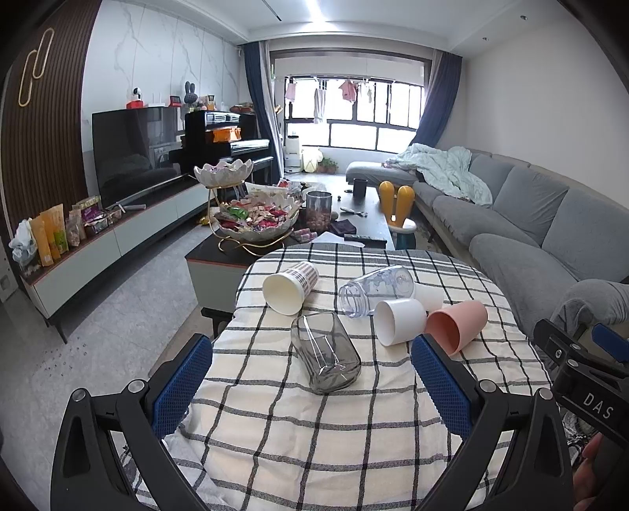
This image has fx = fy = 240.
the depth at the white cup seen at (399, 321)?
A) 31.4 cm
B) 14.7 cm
A
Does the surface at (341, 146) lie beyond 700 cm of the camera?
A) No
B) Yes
A
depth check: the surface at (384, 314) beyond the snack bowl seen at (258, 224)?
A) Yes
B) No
B
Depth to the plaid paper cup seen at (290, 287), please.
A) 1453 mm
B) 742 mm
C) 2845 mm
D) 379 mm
D
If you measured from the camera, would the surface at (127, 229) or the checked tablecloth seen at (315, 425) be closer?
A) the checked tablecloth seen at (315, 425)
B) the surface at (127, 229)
A
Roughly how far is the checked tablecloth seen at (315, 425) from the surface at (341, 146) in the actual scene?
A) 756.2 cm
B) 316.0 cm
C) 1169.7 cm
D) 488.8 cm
D
